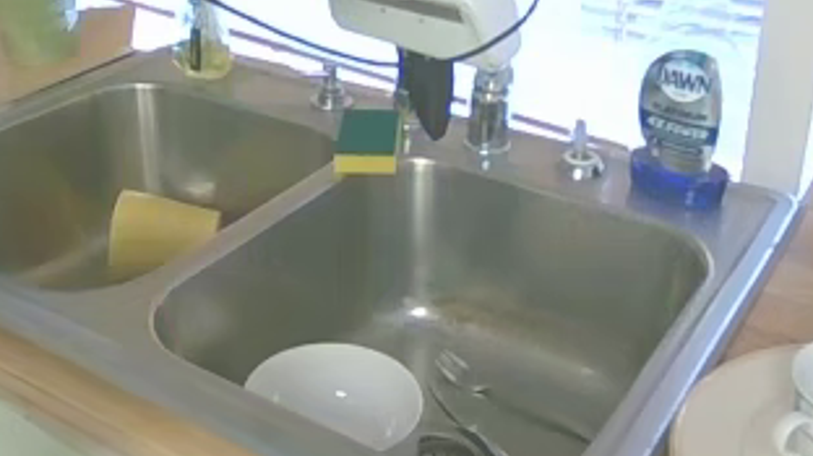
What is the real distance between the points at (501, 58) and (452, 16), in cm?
5.2
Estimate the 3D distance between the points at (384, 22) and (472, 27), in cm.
11.6
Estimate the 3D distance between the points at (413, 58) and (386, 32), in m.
0.032
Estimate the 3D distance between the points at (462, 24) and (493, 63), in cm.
4.0
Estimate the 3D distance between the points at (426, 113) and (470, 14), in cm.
15.7
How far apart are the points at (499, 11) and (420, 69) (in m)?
0.119
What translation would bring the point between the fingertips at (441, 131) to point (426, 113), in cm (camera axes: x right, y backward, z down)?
-1.5, 1.7, -1.6
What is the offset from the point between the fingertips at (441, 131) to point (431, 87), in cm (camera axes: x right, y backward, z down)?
-1.2, 4.4, -3.9
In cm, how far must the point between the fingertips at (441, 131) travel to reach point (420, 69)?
7.5
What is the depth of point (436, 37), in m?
0.849
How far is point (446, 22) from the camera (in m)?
0.829
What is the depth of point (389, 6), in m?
0.875
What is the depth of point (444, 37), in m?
0.841
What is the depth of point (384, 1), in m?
0.880
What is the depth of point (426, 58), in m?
0.887
